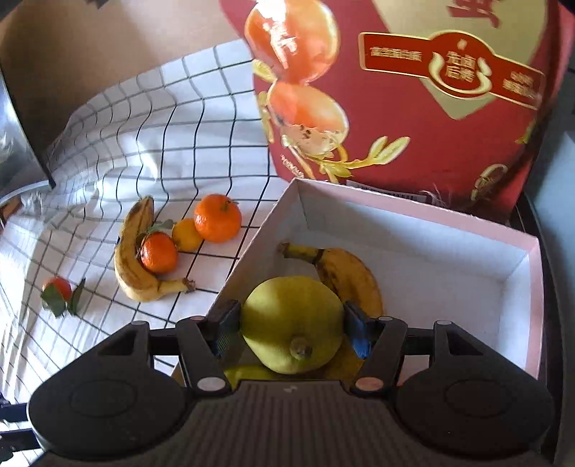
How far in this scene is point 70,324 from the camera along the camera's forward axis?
249mm

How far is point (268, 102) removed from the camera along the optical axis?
0.21 meters

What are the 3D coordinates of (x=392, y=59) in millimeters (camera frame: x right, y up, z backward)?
(61, 107, -122)

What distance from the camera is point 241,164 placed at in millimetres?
310

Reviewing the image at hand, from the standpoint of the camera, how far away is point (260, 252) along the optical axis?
0.599 ft

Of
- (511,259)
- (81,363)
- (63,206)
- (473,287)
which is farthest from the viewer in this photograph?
(63,206)

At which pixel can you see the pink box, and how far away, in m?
[467,219], 0.151 m

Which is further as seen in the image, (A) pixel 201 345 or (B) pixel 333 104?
(B) pixel 333 104

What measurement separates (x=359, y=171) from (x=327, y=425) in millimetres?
183

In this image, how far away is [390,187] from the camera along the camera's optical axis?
0.626 feet

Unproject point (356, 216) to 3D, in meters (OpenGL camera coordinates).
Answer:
(0.051, 0.020, -0.200)

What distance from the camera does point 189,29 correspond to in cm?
22.6

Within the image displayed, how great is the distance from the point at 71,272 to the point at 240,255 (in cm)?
28.9

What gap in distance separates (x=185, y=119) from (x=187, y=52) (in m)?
0.09

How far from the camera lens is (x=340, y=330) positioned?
122 mm

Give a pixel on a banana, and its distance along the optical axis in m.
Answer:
[344,272], 0.182 m

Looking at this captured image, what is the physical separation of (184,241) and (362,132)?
19.1 cm

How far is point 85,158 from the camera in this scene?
377 millimetres

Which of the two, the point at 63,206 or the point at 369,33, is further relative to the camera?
the point at 63,206

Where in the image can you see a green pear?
[292, 319]
